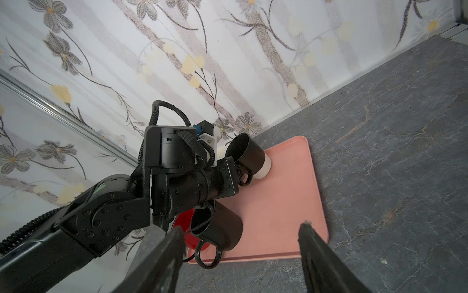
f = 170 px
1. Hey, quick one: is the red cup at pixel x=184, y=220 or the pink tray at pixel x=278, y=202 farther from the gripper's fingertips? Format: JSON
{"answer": "red cup"}
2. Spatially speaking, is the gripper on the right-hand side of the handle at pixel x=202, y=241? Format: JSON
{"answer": true}
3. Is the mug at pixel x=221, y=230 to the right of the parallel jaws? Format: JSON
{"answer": false}
